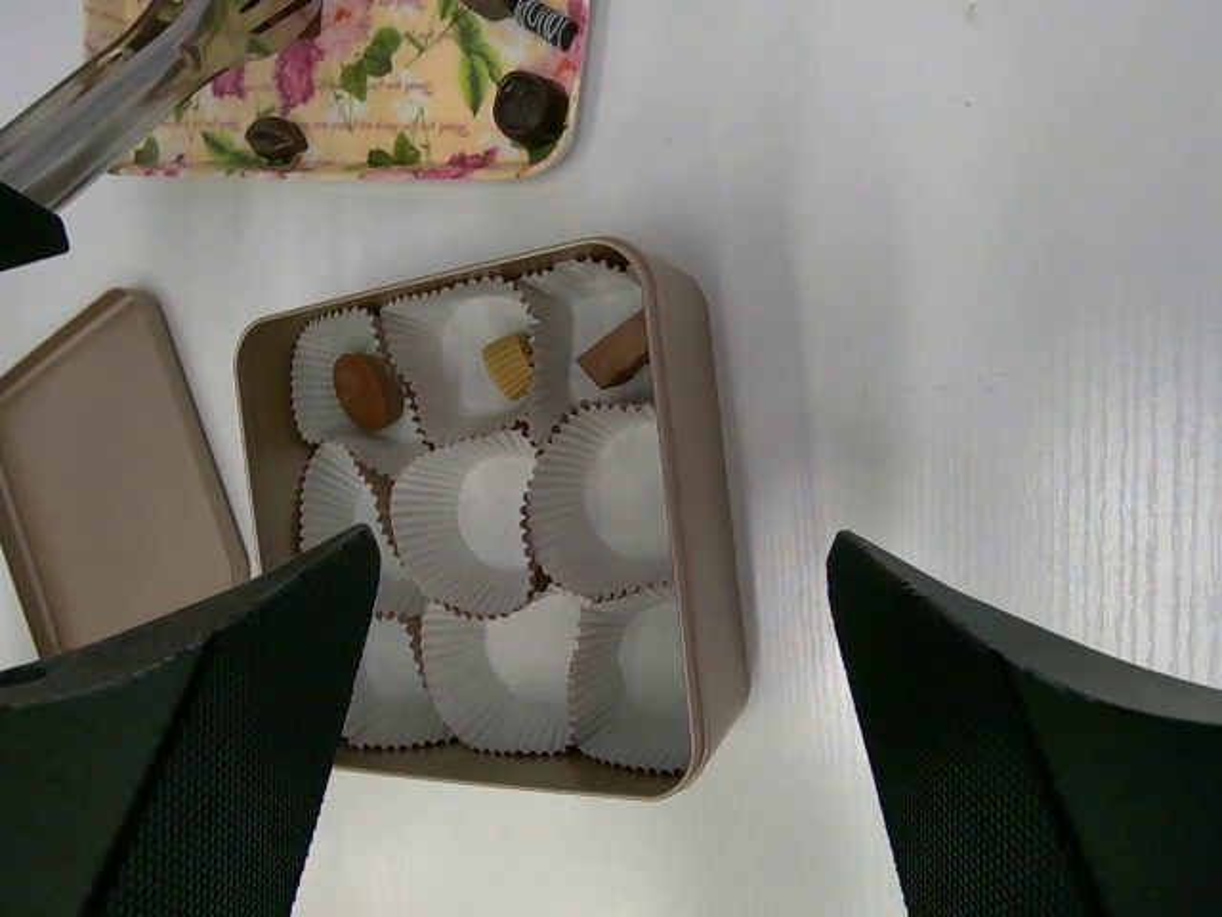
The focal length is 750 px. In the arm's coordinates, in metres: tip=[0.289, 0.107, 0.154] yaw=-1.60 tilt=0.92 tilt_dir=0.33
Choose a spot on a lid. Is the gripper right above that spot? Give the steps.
Lid: at (96, 478)
Going straight down, the gripper lands at: (766, 494)
Error right in the image ≈ -0.395 m
Error up in the image ≈ -0.007 m, after correcting for the viewing angle (in raw pixels, the point is above the landing spot)
Image right, in the arm's axes = (cos(yaw), sin(yaw)) = (cos(-1.60), sin(-1.60)) = (-0.029, -1.000)
Image up, in the arm's axes = (-sin(yaw), cos(yaw)) = (1.000, -0.029)
Move = error right × image right + error up × image up = -0.395 × (-0.029, -1.000) + (-0.007) × (1.000, -0.029) = (0.004, 0.395) m
New position = tip + move = (0.289, 0.107) + (0.004, 0.395) = (0.293, 0.502) m
Distance to move = √(0.004² + 0.395²) = 0.395 m
Lined up (within 0.02 m)? 0.395 ≥ 0.02, so no
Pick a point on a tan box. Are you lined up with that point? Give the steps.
Tan box: at (697, 574)
Going straight down, the gripper lands at: (766, 494)
Error right in the image ≈ -0.012 m
Error up in the image ≈ -0.023 m
Image right, in the arm's axes = (cos(yaw), sin(yaw)) = (cos(-1.60), sin(-1.60)) = (-0.029, -1.000)
Image up, in the arm's axes = (-sin(yaw), cos(yaw)) = (1.000, -0.029)
Move = error right × image right + error up × image up = -0.012 × (-0.029, -1.000) + (-0.023) × (1.000, -0.029) = (-0.023, 0.013) m
New position = tip + move = (0.289, 0.107) + (-0.023, 0.013) = (0.266, 0.120) m
Distance to move = √((-0.023)² + 0.013²) = 0.026 m
Lined up (within 0.02 m)? 0.026 ≥ 0.02, so no
